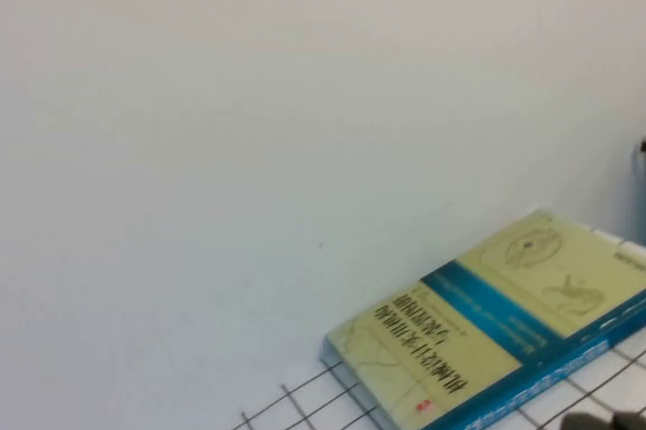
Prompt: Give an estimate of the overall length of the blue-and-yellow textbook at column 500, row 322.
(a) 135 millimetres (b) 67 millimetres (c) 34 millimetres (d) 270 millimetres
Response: d

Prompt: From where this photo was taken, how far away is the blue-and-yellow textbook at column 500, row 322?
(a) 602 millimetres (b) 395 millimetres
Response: a

